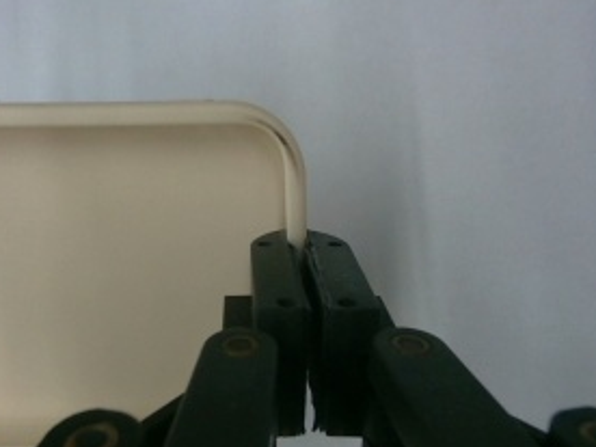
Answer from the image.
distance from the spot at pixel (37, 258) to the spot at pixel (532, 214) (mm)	132
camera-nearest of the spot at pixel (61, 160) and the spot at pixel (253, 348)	spot at pixel (253, 348)
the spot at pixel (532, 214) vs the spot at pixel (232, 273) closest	spot at pixel (232, 273)
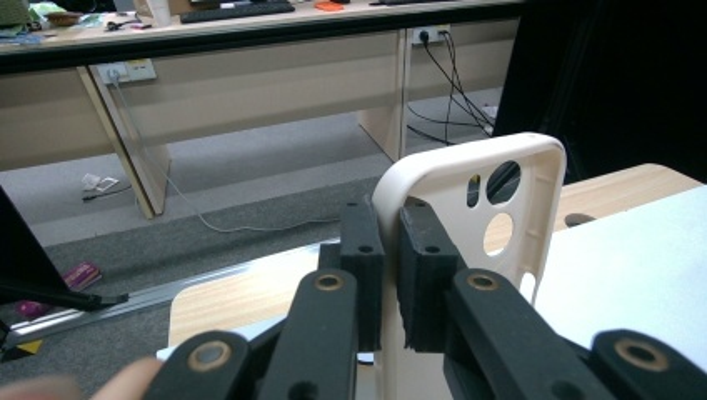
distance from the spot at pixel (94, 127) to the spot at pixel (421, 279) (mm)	1659
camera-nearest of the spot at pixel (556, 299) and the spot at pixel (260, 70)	spot at pixel (556, 299)
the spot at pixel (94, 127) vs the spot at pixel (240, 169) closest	spot at pixel (94, 127)
